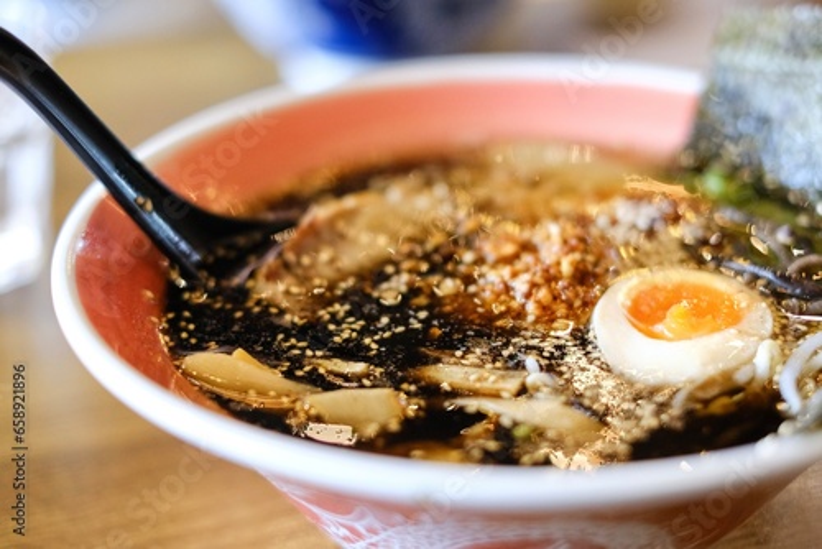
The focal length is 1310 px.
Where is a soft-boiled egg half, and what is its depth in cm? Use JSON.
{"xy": [679, 326], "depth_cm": 34.2}
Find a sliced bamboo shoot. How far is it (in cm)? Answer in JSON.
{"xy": [240, 375], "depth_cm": 32.6}
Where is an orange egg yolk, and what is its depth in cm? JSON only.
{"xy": [681, 309], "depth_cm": 34.6}
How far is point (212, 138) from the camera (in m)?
0.412
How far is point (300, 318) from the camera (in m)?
0.358
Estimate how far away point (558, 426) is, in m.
0.309
